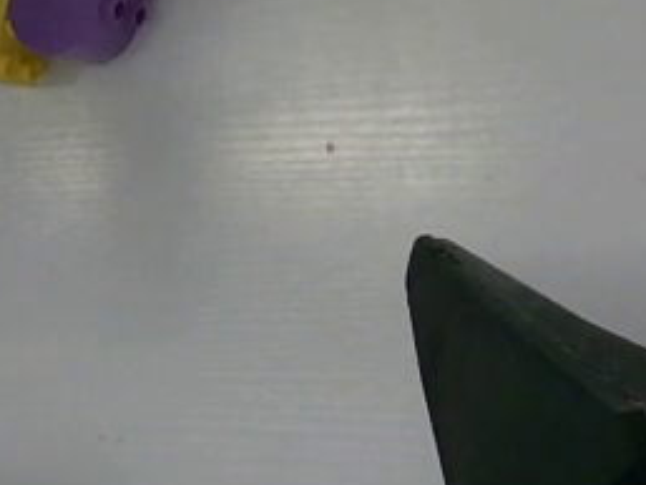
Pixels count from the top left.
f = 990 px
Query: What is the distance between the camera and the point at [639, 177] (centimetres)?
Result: 31.5
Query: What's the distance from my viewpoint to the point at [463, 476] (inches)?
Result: 5.1
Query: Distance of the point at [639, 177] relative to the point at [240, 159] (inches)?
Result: 5.1
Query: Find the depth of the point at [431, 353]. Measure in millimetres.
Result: 145
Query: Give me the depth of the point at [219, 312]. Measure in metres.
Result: 0.359
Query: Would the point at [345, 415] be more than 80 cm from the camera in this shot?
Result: no
